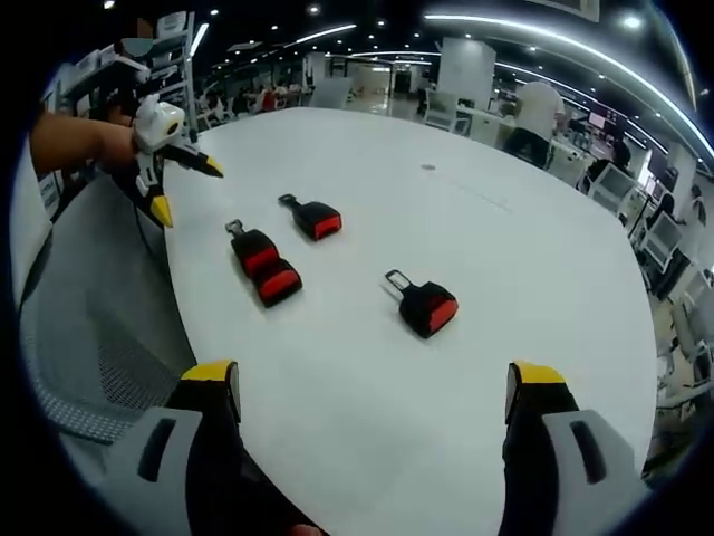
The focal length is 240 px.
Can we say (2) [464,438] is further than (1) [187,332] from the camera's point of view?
No

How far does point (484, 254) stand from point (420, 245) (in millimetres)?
115

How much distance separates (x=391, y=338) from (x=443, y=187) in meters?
0.456

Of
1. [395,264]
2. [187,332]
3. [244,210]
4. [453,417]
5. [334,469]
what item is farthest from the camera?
[244,210]

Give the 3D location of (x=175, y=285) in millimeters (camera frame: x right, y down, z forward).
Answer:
(-274, 23, 265)

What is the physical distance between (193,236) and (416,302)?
0.397 meters

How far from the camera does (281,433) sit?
0.519 ft

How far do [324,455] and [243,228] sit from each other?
1.187 feet

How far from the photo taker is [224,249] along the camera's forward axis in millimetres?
328

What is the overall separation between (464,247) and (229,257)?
37.3 centimetres

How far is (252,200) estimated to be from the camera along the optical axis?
44.9 centimetres

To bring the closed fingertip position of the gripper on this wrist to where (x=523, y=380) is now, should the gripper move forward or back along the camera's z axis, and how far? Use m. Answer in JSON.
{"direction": "back", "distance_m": 0.051}

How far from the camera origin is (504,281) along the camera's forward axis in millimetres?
314

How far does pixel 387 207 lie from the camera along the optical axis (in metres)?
0.447

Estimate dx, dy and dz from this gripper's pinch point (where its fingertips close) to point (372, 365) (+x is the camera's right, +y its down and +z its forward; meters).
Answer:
(0.004, 0.031, 0.090)

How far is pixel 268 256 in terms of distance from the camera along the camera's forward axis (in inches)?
11.02

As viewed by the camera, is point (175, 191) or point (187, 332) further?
point (175, 191)

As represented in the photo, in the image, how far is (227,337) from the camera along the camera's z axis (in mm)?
221

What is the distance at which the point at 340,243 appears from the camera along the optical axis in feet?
1.152

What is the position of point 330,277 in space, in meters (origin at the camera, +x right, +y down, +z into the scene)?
(-0.042, 0.010, 0.299)

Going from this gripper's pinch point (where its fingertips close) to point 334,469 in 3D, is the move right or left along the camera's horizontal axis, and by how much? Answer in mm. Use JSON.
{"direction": "left", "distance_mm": 28}

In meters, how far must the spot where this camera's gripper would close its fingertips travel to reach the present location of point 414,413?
0.096

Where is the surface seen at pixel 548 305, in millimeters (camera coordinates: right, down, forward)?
(285, 55, 283)

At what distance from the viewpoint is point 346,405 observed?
7.26 inches

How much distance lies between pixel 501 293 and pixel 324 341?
0.248 m

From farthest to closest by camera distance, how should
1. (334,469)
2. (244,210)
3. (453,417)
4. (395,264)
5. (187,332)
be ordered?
(244,210)
(395,264)
(187,332)
(453,417)
(334,469)

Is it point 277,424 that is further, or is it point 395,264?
point 395,264
